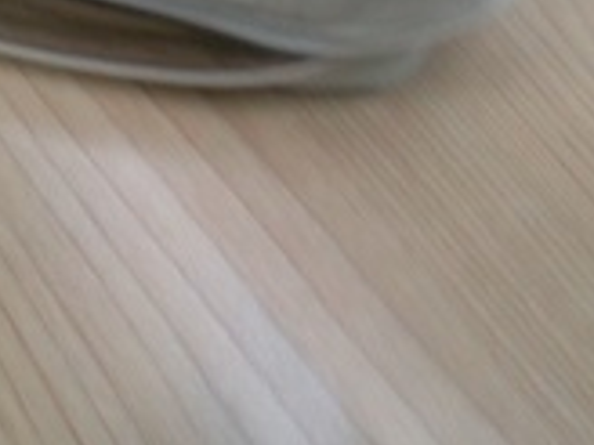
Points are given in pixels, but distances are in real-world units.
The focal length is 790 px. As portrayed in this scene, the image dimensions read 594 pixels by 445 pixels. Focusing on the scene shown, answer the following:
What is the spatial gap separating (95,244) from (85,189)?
1.3cm

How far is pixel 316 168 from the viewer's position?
177 mm

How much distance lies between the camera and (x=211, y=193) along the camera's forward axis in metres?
0.169

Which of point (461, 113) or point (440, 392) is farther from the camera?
point (461, 113)

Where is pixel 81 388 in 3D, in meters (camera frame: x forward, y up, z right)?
(0.146, -0.032, -0.041)

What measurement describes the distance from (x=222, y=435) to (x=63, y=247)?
0.163ft

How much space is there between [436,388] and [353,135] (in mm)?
59

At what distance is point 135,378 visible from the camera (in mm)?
149

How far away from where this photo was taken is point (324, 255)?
16.7cm

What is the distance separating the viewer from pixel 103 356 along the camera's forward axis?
15.0 cm

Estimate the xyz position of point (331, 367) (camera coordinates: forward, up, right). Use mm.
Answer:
(157, -28, 6)

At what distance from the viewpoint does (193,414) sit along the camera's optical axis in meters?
0.148

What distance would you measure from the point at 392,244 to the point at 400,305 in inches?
0.54

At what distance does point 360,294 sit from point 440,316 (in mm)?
16

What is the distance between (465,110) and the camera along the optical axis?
0.191 meters

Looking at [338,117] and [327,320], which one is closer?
[327,320]

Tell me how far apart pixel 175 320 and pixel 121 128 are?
47 mm

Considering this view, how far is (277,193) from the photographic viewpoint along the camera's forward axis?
17.2 centimetres

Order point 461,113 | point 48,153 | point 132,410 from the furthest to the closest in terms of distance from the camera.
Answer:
point 461,113 > point 48,153 > point 132,410

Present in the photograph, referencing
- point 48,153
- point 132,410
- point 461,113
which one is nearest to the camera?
point 132,410

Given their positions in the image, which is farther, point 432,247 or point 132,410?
point 432,247

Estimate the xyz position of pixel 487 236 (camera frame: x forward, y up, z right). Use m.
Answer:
(0.176, -0.003, 0.040)

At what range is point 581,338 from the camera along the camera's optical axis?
0.169m
